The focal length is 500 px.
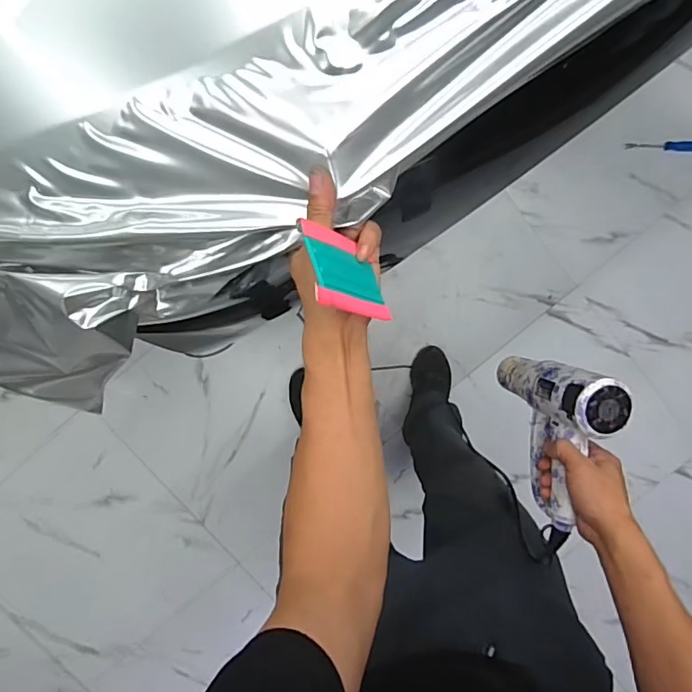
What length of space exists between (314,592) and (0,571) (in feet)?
4.808

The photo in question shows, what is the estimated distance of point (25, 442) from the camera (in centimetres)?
134.5

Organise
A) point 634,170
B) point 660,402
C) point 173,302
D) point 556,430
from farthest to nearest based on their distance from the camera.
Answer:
1. point 660,402
2. point 634,170
3. point 556,430
4. point 173,302

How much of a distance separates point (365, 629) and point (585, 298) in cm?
121.6

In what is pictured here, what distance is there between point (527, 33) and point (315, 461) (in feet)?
1.292

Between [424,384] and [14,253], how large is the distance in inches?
39.90

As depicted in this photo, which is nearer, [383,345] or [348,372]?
[348,372]

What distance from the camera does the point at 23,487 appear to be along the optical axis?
138.0cm

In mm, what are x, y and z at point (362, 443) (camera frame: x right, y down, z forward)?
(15, 87, 446)

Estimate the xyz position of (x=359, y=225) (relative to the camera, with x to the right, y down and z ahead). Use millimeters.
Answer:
(12, -105, 438)

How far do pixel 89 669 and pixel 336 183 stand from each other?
168.7 centimetres

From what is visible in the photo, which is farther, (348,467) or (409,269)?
(409,269)

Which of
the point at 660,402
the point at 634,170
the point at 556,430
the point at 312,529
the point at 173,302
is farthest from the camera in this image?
the point at 660,402

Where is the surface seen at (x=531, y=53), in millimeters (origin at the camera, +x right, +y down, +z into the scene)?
(153, -240, 414)

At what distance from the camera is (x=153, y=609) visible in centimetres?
146.6

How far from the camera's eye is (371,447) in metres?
0.451

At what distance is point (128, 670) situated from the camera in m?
1.461

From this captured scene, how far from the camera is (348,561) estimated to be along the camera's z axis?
415 mm

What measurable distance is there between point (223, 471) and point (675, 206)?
141.6cm

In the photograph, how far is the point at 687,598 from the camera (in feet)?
4.972

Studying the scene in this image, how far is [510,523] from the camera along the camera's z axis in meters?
0.751

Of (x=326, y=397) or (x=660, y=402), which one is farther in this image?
(x=660, y=402)

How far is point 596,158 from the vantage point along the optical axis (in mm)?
1274
